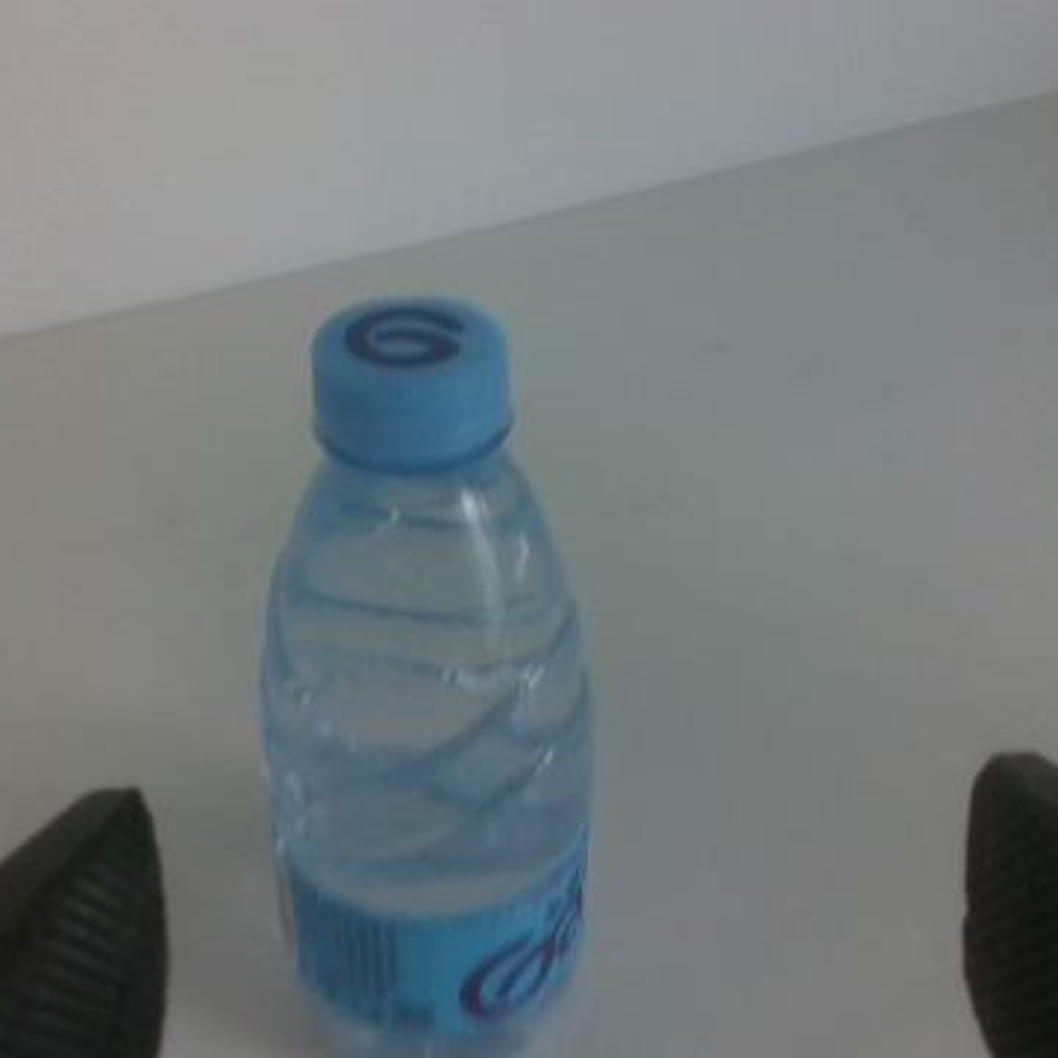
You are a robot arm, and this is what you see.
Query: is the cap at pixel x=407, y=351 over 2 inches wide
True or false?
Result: False.
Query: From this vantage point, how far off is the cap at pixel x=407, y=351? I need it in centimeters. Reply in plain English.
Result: The cap at pixel x=407, y=351 is at a depth of 21.6 centimeters.
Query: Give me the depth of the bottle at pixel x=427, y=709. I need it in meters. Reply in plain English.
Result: From the viewpoint of this photo, the bottle at pixel x=427, y=709 is 0.235 meters away.
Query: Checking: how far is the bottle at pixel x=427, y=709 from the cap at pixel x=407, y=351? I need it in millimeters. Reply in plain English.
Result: The Euclidean distance from the bottle at pixel x=427, y=709 to the cap at pixel x=407, y=351 measures 64 millimeters.
